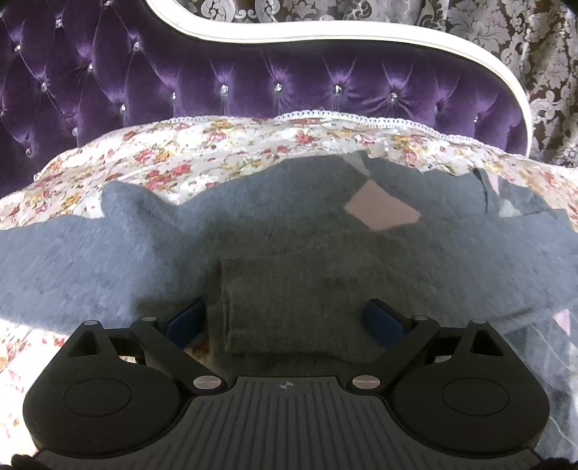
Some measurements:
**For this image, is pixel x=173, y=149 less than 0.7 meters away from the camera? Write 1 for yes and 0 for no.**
1

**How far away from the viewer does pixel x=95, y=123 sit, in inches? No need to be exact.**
Approximately 14 inches

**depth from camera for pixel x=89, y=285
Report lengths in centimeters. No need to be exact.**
Approximately 14 centimeters

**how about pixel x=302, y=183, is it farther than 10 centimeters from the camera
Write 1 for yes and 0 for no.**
1

